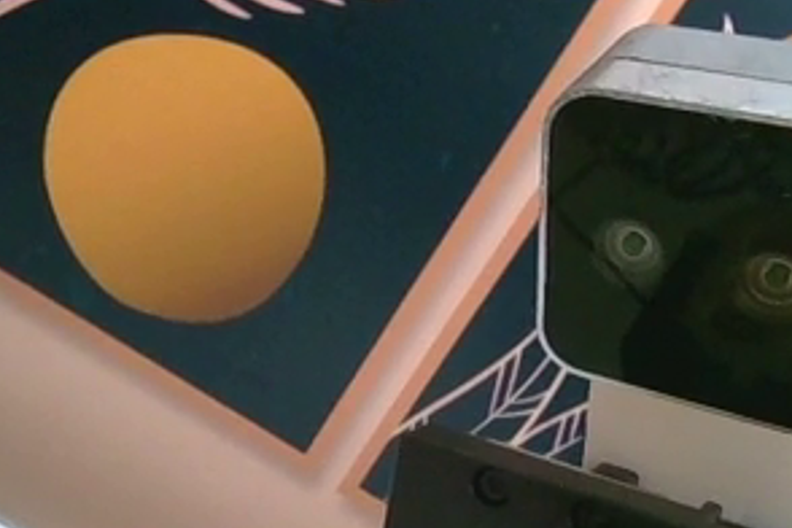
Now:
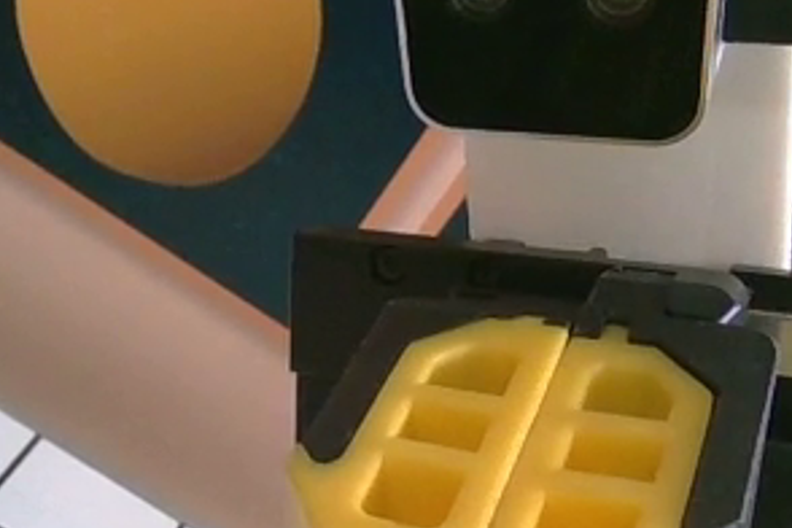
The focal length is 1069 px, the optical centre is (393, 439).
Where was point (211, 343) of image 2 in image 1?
[231, 469]
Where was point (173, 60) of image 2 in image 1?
[189, 208]
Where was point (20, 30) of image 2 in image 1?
[48, 188]
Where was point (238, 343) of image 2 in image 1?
[253, 465]
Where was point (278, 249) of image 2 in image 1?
[293, 378]
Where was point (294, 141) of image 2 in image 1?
[304, 277]
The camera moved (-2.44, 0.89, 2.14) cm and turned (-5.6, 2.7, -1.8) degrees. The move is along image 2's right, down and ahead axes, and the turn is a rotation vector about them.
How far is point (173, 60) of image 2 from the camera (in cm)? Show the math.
Same point in image 1: (189, 208)
Lens distortion: small
Without the rotation = (189, 208) rotated by (5.6, -2.7, 1.8) degrees = (139, 85)
Parallax in x = 139 − 173 = -34 px
Pixels from centre = 139 − 393 = -254 px
Depth = (focal length × move right − pixels from centre × move ahead) / parallax = (1069 × (-2.44) − (-254) × 2.14) / (-34) = (-2608.36 − (-543.56)) / (-34) = -2064.8 / (-34) = 60.7 cm
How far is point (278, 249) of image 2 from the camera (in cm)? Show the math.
Same point in image 1: (293, 378)
Lens distortion: small
Without the rotation = (293, 378) rotated by (5.6, -2.7, 1.8) degrees = (244, 268)
Parallax in x = 244 − 278 = -34 px
Pixels from centre = 244 − 393 = -149 px
Depth = (focal length × move right − pixels from centre × move ahead) / parallax = (1069 × (-2.44) − (-149) × 2.14) / (-34) = (-2608.36 − (-318.86)) / (-34) = -2289.5 / (-34) = 67.3 cm
